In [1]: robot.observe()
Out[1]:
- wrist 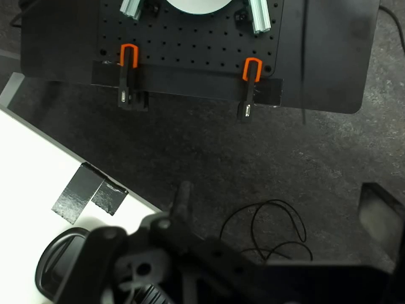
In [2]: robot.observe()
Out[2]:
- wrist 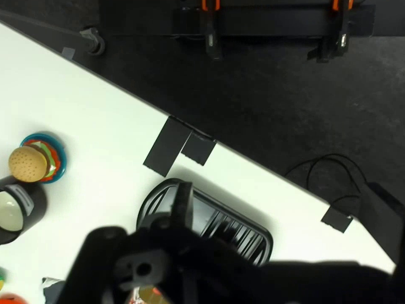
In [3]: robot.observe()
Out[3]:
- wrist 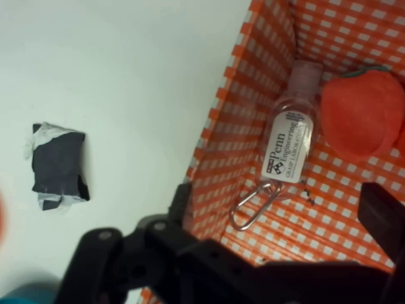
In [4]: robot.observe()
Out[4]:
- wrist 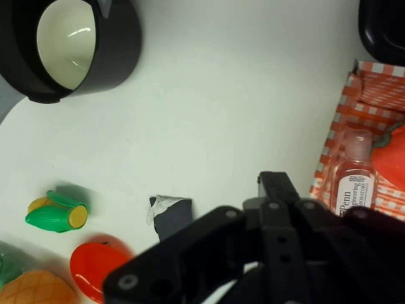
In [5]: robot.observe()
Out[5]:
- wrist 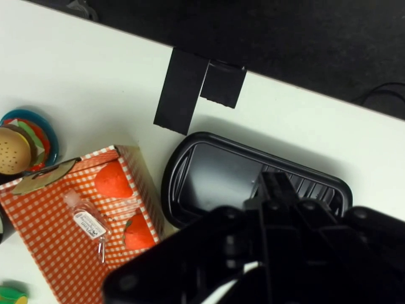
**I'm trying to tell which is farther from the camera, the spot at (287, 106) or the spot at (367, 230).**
The spot at (287, 106).

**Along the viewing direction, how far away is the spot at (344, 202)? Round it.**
0.4 m.

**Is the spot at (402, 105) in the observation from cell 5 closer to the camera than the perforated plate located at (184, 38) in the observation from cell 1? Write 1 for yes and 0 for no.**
0

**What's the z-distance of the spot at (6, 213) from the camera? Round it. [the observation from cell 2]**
0.6 m.

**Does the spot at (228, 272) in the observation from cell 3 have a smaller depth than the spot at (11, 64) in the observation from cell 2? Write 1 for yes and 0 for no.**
1

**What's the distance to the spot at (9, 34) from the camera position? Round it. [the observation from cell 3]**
0.3 m.

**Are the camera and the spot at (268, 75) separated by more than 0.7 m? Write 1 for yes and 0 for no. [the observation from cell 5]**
1

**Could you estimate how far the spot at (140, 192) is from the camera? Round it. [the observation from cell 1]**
1.4 m.

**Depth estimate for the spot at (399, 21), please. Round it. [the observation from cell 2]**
0.5 m.

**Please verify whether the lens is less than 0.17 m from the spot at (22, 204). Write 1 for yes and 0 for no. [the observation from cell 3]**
0

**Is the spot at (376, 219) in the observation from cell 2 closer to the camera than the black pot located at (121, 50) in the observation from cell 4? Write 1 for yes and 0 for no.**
1

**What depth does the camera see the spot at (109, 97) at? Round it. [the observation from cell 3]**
0.3 m.

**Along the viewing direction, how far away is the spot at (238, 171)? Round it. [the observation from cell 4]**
0.3 m.

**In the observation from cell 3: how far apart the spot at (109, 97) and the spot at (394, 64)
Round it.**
0.2 m.

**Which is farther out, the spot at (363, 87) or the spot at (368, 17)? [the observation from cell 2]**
The spot at (363, 87).

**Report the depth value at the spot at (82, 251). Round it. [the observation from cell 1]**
0.1 m.

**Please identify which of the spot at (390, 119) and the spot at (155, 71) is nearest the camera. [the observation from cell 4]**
The spot at (390, 119).

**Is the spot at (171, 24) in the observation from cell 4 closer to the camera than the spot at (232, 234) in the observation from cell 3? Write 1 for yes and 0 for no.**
0

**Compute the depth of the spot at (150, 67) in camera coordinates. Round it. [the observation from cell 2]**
1.3 m.

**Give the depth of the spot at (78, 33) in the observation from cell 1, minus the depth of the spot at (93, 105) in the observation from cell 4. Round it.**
0.2 m.

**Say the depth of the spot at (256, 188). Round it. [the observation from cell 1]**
1.3 m.

